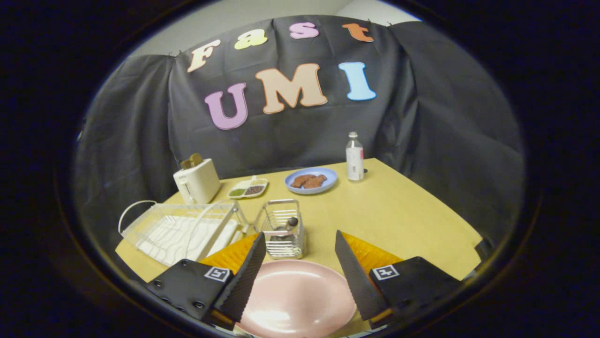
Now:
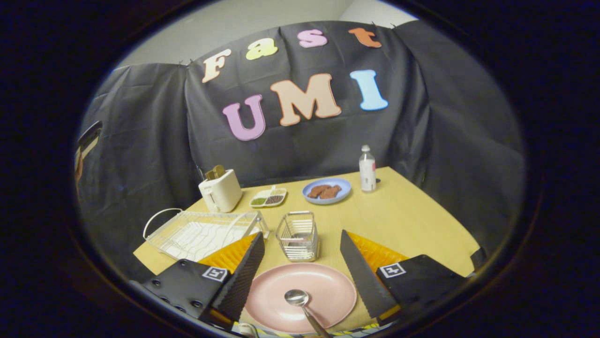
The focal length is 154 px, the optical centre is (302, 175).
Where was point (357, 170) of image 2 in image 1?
[343, 159]
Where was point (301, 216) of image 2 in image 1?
[283, 205]
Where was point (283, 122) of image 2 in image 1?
[266, 110]
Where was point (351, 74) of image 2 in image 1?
[340, 65]
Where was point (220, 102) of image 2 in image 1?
[203, 91]
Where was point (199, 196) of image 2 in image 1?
[176, 188]
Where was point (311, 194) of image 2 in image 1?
[294, 184]
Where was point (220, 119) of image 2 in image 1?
[201, 108]
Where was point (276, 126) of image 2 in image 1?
[259, 114]
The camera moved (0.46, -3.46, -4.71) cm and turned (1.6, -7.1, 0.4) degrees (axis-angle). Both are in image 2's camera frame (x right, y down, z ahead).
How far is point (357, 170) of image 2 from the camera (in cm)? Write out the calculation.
Match in image 1: (343, 159)
Lens distortion: small
Corrected for the turn = (343, 159) rotated by (-1.6, 7.1, -0.4) degrees = (364, 162)
Disparity in y = 162 - 170 = -8 px, too small to triangulate
Depth by eye ≈ 86.3 cm
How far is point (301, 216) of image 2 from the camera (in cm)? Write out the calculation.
Match in image 1: (283, 205)
Lens distortion: too large to triangulate
Depth by eye ≈ 51.8 cm
